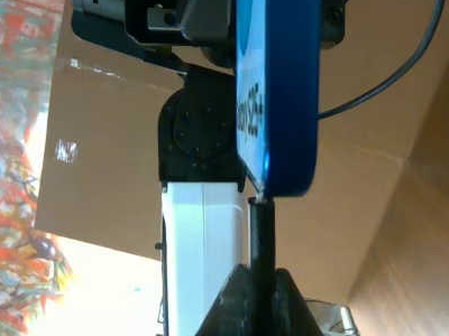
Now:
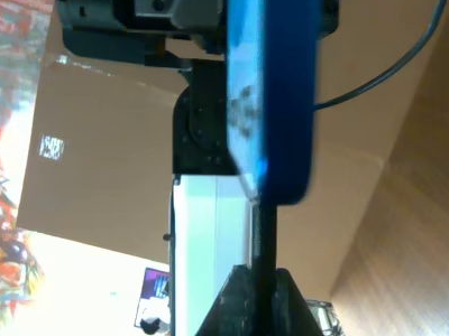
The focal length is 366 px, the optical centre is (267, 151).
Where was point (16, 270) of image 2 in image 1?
[45, 266]
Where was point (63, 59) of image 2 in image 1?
[74, 63]
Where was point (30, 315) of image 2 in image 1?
[61, 310]
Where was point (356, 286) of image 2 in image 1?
[374, 292]
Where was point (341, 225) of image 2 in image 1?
[359, 228]
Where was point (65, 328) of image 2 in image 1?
[92, 322]
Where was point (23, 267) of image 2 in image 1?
[51, 263]
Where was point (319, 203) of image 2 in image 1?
[335, 205]
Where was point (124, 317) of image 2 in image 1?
[147, 313]
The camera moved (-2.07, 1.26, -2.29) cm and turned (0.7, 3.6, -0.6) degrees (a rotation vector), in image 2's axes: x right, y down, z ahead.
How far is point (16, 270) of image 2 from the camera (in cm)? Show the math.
In image 1: (45, 266)
Lens distortion: small
With the camera's turn undone = (45, 266) rotated by (-0.7, -3.6, 0.6) degrees = (10, 273)
Shift in x = 10 - 16 = -6 px, too small to triangulate
Estimated depth ≈ 234.0 cm
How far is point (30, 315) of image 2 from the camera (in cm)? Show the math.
In image 1: (61, 310)
Lens distortion: small
With the camera's turn undone = (61, 310) rotated by (-0.7, -3.6, 0.6) degrees = (27, 319)
Shift in y = 319 - 315 = 4 px, too small to triangulate
Estimated depth ≈ 240.7 cm
